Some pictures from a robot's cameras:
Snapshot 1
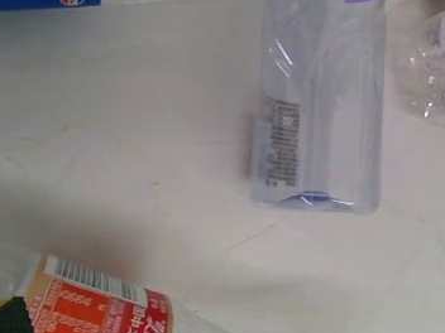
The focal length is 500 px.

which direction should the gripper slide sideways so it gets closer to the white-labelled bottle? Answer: right
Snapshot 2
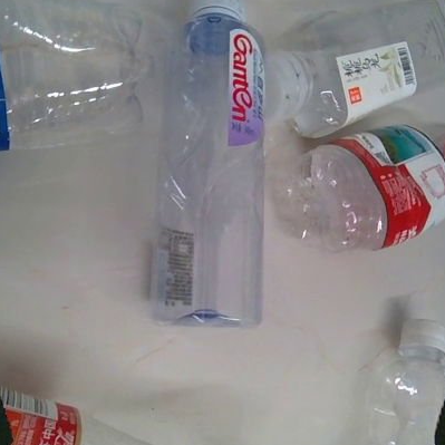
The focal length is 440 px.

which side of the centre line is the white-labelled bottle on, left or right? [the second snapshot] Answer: right
